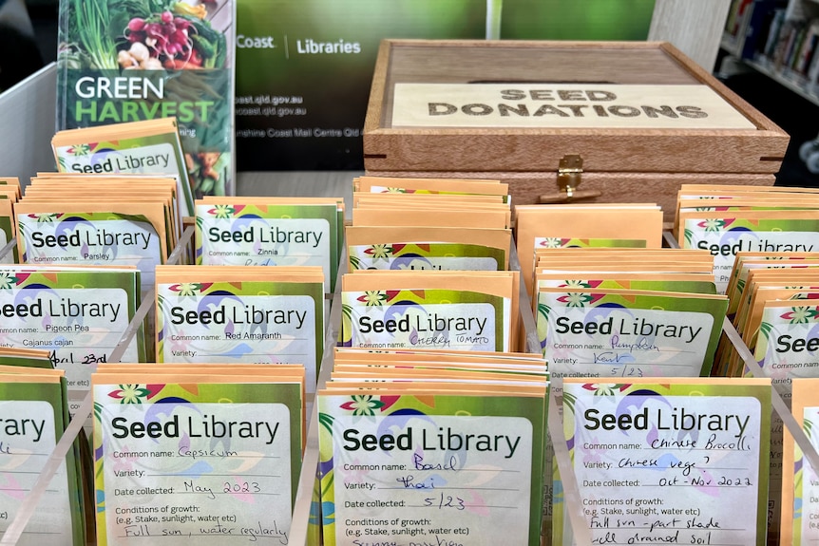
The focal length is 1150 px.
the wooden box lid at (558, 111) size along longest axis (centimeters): 28.5
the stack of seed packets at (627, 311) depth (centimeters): 59.5
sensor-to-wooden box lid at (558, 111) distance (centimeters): 77.8
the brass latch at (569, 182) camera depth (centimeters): 75.9
